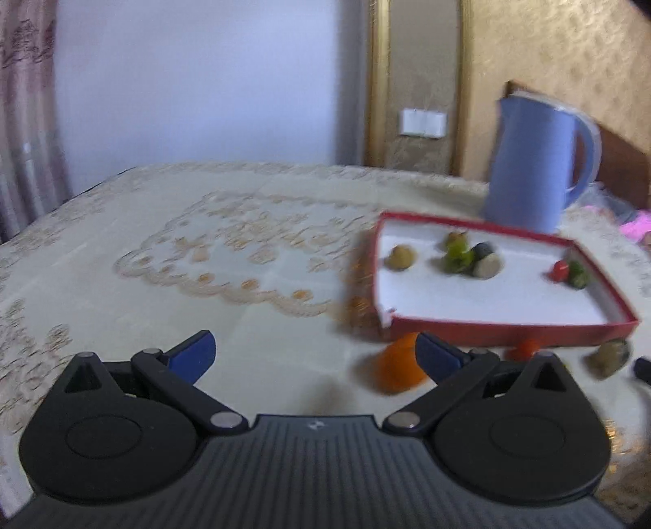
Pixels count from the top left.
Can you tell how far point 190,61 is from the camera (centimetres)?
83.7 centimetres.
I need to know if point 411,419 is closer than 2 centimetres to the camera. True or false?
False.
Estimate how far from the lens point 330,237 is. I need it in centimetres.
38.3 centimetres.
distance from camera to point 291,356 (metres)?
0.218 metres.
